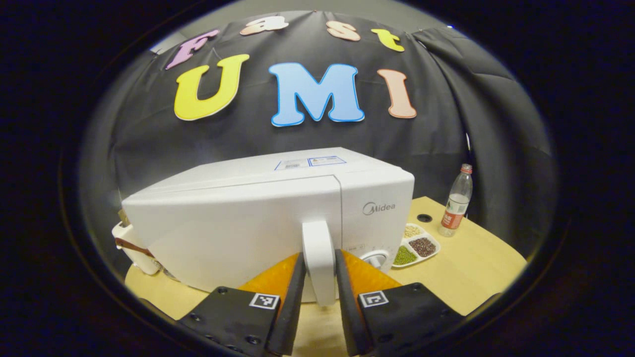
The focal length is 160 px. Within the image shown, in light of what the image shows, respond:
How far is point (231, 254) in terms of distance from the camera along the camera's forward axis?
0.429 ft

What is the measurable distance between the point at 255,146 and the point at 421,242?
2.118ft

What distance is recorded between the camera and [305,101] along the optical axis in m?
0.52

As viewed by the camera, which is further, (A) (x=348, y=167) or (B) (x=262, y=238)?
(A) (x=348, y=167)

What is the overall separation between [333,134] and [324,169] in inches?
17.83

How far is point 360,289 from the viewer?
7.4 cm

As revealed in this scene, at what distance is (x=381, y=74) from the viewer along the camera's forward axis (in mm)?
517

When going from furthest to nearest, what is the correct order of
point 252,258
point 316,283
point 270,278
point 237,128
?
point 237,128 → point 252,258 → point 316,283 → point 270,278

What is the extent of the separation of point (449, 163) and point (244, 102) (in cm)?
98.2

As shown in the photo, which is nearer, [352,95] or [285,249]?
[285,249]

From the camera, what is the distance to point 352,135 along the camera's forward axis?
573 millimetres

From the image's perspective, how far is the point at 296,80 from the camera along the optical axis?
1.606ft

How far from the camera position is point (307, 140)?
0.57 m

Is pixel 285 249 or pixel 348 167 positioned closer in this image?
pixel 285 249

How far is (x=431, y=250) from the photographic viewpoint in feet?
0.93

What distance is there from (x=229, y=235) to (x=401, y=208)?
6.60 inches

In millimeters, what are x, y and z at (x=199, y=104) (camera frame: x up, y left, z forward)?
(341, 463, 416)

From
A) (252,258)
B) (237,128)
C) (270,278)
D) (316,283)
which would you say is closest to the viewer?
(270,278)

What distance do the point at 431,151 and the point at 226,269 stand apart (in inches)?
32.09

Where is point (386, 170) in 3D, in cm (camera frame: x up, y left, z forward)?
(1.2, -6.6, 14.4)

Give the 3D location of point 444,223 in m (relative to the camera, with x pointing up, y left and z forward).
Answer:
(-0.137, -0.355, 0.326)

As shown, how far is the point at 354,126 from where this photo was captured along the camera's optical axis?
1.857 ft

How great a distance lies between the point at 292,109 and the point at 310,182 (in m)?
0.51
